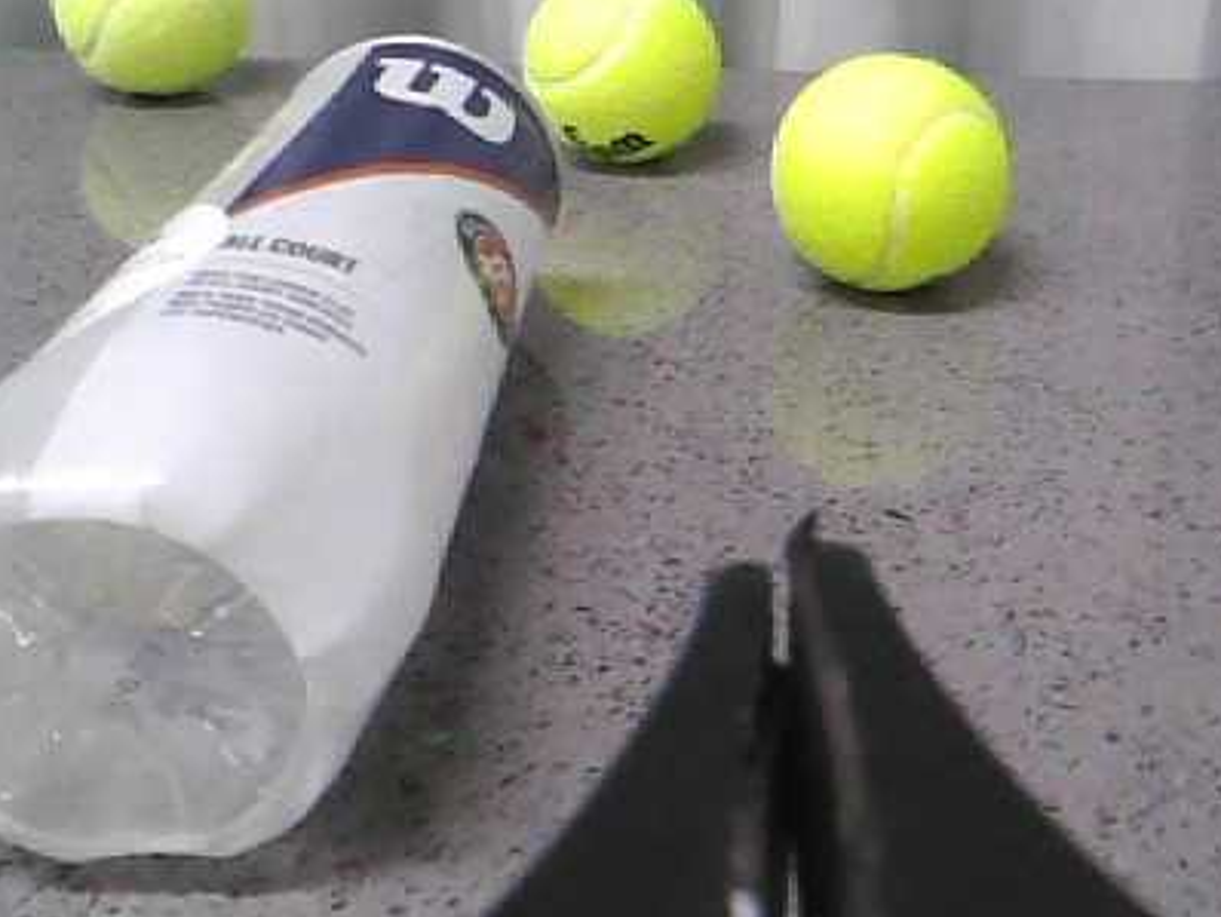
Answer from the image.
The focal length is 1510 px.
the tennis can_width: 6.9 cm
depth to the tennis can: 21.5 cm
